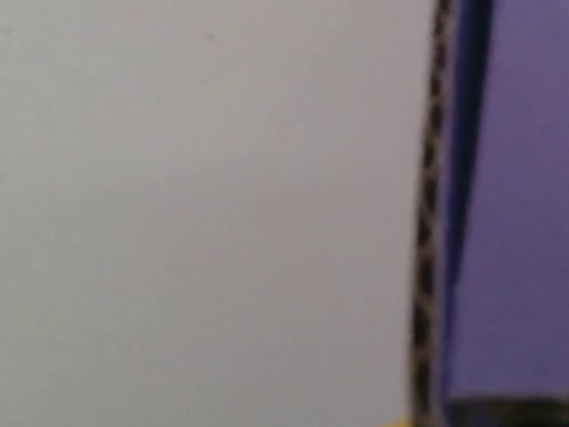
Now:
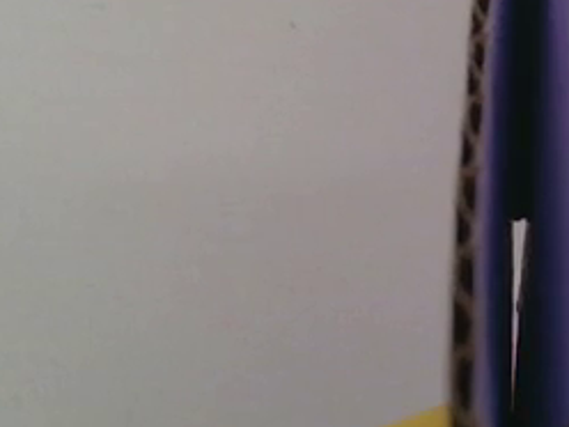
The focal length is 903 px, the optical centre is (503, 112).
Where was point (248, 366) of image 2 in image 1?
[162, 403]
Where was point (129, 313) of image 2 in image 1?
[29, 356]
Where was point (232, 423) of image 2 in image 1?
out of view
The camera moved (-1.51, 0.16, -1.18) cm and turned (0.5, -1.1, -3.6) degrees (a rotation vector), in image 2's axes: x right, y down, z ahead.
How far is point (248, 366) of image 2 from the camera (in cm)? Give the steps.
Same point in image 1: (162, 403)
Lens distortion: small
Without the rotation = (162, 403) rotated by (-0.5, 1.1, 3.6) degrees = (163, 388)
Shift in x = 163 - 248 = -85 px
Pixels from centre = 163 - 503 = -340 px
Depth = (focal length * move right - pixels from centre * move ahead) / shift = (903 * (-1.51) - (-340) * (-1.18)) / (-85) = (-1363.53 - 401.2) / (-85) = -1764.73 / (-85) = 20.8 cm
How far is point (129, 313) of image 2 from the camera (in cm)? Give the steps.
Same point in image 1: (29, 356)
Lens distortion: small
Without the rotation = (29, 356) rotated by (-0.5, 1.1, 3.6) degrees = (35, 332)
Shift in x = 35 - 129 = -94 px
Pixels from centre = 35 - 503 = -468 px
Depth = (focal length * move right - pixels from centre * move ahead) / shift = (903 * (-1.51) - (-468) * (-1.18)) / (-94) = (-1363.53 - 552.24) / (-94) = -1915.77 / (-94) = 20.4 cm
